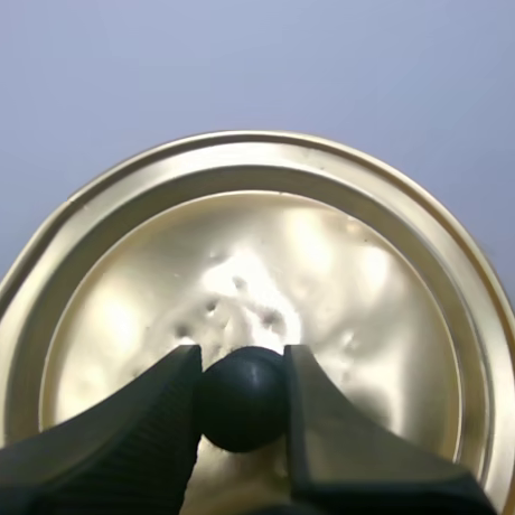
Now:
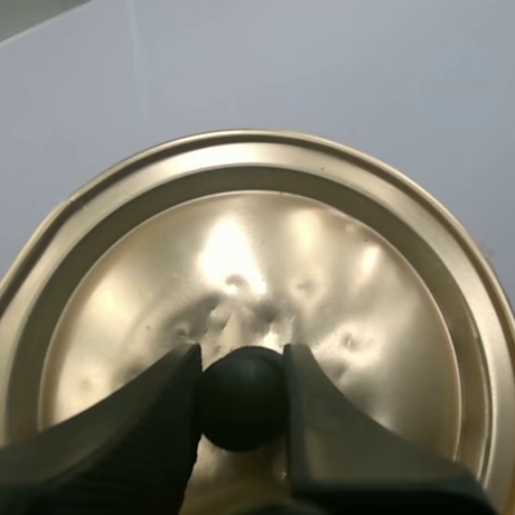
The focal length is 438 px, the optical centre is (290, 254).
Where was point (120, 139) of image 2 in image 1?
out of view
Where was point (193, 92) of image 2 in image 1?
out of view
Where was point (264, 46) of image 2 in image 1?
out of view
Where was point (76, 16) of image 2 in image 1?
out of view
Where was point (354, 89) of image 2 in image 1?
out of view
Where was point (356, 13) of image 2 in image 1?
out of view
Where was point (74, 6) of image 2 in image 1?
out of view
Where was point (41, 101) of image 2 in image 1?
out of view
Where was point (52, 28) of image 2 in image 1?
out of view
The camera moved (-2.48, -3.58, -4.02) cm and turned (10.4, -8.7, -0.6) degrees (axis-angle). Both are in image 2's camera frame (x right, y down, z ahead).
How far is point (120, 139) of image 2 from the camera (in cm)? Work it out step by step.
In image 1: out of view, so can't triangulate
Depth ~ 25.1 cm
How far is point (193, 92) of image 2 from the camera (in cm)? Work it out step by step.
In image 1: out of view, so can't triangulate
Depth ~ 25.6 cm
